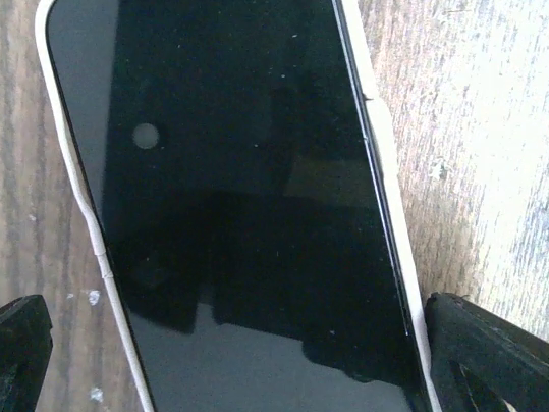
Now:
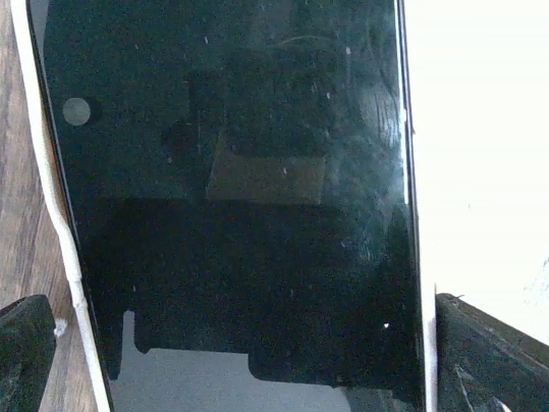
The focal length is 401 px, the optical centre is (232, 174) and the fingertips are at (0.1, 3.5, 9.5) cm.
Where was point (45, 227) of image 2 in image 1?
[76, 214]
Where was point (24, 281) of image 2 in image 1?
[65, 259]
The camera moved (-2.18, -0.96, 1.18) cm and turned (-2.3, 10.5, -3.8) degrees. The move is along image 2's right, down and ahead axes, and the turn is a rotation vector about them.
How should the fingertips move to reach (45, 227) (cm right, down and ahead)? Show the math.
Same point in image 1: (76, 214)
Lens distortion: small
With the camera's turn undone = (76, 214) rotated by (2.3, -10.5, 3.8) degrees = (-18, 187)
Parallax in x = -18 - 45 = -63 px
Pixels from centre = -18 - 232 = -250 px
Depth = (focal length * move right - pixels from centre * move ahead) / parallax = (401 * (-2.18) - (-250) * 1.18) / (-63) = (-874.18 - (-295)) / (-63) = -579.18 / (-63) = 9.2 cm
Right of the camera = (x - centre x) * depth / focal length = (45 - 232) * 9.2 / 401 = -4.3 cm
Down from the camera = (y - centre y) * depth / focal length = (227 - 174) * 9.2 / 401 = 1.2 cm
Offset = (right, down, depth) - fingertips = (-4.3, 1.2, 9.2) - (0.1, 3.5, 9.5) = (-4.4, -2.3, -0.3) cm
Would the fingertips close on that exact spot? no
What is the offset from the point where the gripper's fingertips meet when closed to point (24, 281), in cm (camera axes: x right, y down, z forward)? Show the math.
Same point in image 1: (65, 259)
Lens distortion: small
With the camera's turn undone = (65, 259) rotated by (2.3, -10.5, 3.8) degrees = (-33, 235)
Parallax in x = -33 - 24 = -57 px
Pixels from centre = -33 - 232 = -265 px
Depth = (focal length * move right - pixels from centre * move ahead) / parallax = (401 * (-2.18) - (-265) * 1.18) / (-57) = (-874.18 - (-312.7)) / (-57) = -561.48 / (-57) = 9.9 cm
Right of the camera = (x - centre x) * depth / focal length = (24 - 232) * 9.9 / 401 = -5.1 cm
Down from the camera = (y - centre y) * depth / focal length = (281 - 174) * 9.9 / 401 = 2.6 cm
Offset = (right, down, depth) - fingertips = (-5.1, 2.6, 9.9) - (0.1, 3.5, 9.5) = (-5.2, -0.9, 0.4) cm
Would the fingertips close on that exact spot? no
